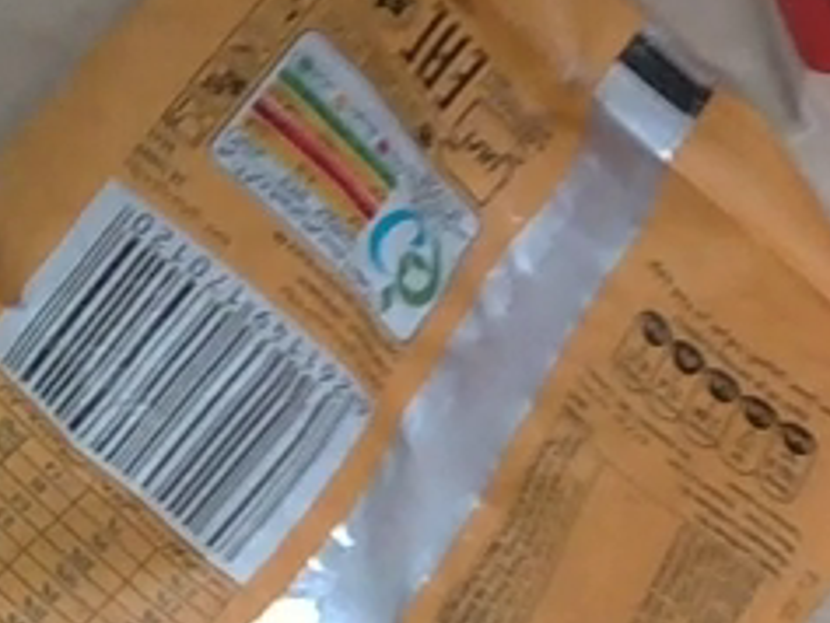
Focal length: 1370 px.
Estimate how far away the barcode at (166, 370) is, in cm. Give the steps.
Physical size ~ 4.4 cm
Edges: (43, 269), (317, 493)
Apparent size = sqrt((317 - 43)**2 + (493 - 269)**2) = 354 px
Depth = focal length * physical size / apparent size = 1370 * 4.4 / 354 = 17.0 cm
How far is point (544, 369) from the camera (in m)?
0.200
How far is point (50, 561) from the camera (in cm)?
16.6
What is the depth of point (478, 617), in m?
0.190
